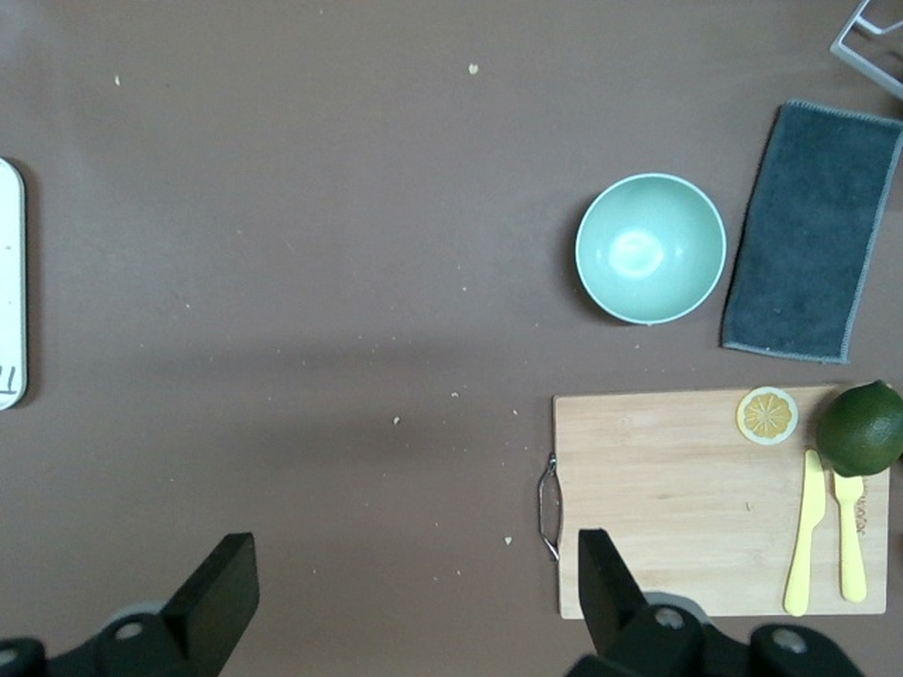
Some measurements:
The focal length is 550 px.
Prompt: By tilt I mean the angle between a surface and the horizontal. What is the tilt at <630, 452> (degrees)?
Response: 0 degrees

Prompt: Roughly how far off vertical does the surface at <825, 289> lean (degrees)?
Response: 89 degrees

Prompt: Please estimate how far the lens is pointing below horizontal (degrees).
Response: 84 degrees

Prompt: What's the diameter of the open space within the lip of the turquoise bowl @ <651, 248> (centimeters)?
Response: 12 centimetres

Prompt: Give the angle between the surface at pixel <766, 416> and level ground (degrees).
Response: 1 degree

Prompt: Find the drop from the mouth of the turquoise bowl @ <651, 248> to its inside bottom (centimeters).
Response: 4 centimetres

